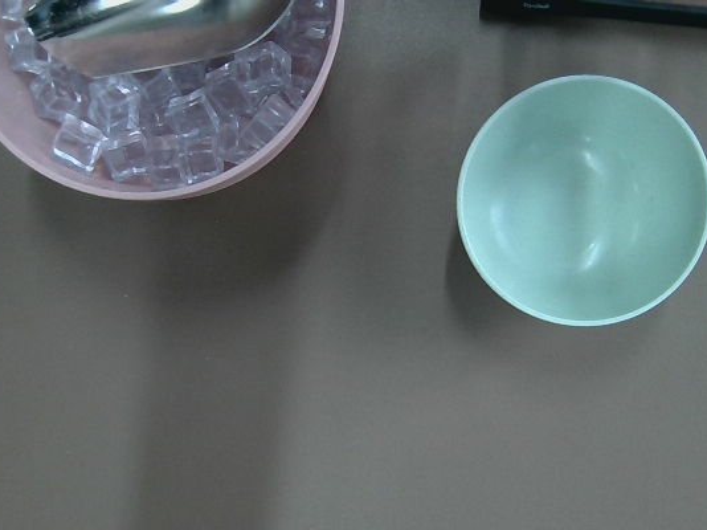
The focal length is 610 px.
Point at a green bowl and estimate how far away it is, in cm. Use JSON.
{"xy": [584, 198], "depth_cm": 38.1}
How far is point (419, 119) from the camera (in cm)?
39.2
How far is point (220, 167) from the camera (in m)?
0.340
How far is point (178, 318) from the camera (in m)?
0.397
